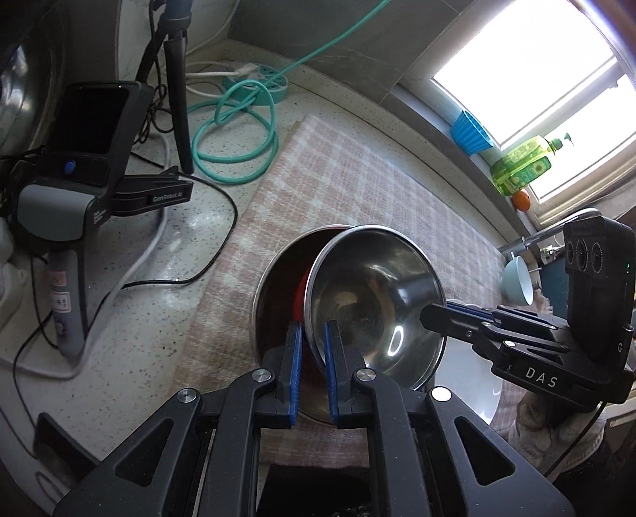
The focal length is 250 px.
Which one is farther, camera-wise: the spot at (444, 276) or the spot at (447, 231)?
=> spot at (447, 231)
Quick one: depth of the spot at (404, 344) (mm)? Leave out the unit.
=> 167
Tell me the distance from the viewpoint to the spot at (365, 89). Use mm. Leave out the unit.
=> 390
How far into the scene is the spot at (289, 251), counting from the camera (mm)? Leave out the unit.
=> 150
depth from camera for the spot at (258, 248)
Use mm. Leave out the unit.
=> 222
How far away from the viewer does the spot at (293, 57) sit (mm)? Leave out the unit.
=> 352
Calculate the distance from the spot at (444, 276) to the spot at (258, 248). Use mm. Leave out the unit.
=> 264
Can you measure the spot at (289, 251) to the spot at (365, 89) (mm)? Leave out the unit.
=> 432
